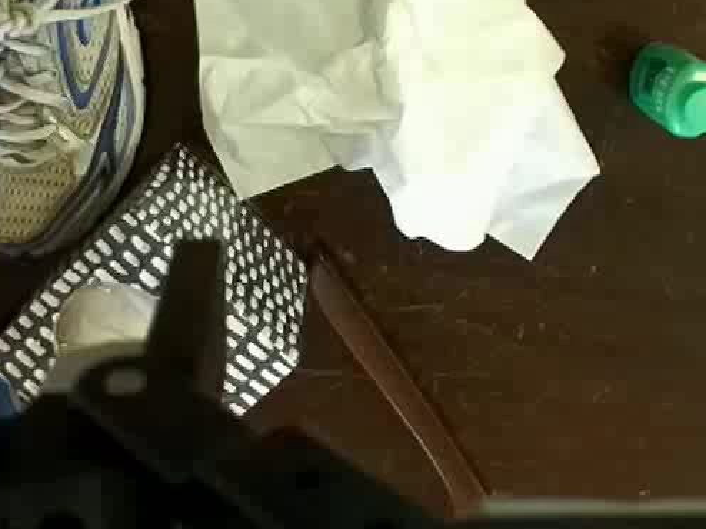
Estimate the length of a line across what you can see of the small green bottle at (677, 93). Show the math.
Real size ≈ 4.1 cm
Edge pixels: (656, 125), (701, 59)
Size in pixels = √((701 - 656)² + (125 - 59)²) = 80 px
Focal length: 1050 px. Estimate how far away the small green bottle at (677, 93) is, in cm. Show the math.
Distance from the camera = focal length · real size / size in pixels = 1050 · 4.1 / 80 = 53.8 cm
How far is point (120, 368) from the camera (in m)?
0.115
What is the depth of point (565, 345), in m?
0.638
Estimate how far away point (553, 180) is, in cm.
60.1
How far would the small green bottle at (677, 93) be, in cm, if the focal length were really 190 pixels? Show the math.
Distance from the camera = focal length · real size / size in pixels = 190 · 4.1 / 80 = 9.7 cm
